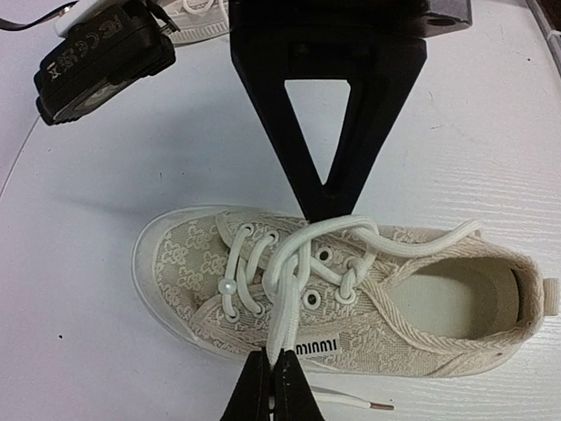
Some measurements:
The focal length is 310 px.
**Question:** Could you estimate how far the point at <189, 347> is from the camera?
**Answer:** 204 mm.

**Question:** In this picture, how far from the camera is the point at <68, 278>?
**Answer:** 255 mm.

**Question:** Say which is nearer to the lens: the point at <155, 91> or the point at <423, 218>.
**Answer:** The point at <423, 218>.

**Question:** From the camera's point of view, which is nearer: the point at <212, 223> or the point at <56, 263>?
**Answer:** The point at <212, 223>.

